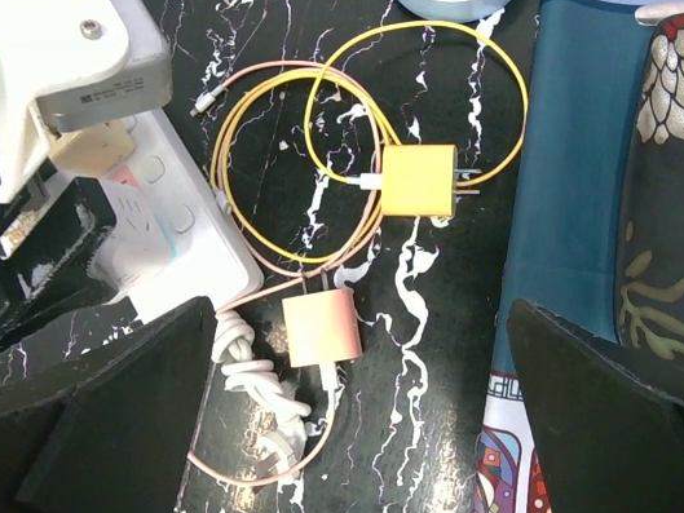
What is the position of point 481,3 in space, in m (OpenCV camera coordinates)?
(0.086, -0.156, 0.302)

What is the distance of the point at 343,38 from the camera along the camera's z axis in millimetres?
344

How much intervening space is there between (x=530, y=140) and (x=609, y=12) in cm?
9.3

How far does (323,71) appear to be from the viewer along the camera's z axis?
1.073 ft

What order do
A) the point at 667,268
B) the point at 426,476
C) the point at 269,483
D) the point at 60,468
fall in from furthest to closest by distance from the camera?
the point at 269,483 → the point at 426,476 → the point at 667,268 → the point at 60,468

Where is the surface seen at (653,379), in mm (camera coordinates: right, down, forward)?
(53, 21, 83)

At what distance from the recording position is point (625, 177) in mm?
266

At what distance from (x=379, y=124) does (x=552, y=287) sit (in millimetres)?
147

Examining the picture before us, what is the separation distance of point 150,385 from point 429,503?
0.248 meters

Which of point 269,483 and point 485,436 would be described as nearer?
point 485,436

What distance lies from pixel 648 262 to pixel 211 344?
23.6 centimetres

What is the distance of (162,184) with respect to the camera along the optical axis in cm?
33.7

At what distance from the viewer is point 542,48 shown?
0.976ft

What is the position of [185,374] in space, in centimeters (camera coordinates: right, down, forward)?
(-3.8, 2.9, 12.7)

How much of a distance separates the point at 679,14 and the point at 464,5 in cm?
11.8

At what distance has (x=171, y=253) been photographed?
1.079ft

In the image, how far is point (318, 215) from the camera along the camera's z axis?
33.7cm

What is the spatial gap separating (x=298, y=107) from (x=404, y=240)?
0.392 ft

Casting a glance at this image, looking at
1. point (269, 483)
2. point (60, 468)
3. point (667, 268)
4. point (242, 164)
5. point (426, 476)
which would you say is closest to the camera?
point (60, 468)

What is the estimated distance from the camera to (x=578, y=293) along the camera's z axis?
28.4cm

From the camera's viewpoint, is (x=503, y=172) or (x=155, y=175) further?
(x=155, y=175)

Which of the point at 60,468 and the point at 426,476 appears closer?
the point at 60,468

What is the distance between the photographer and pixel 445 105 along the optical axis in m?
0.321
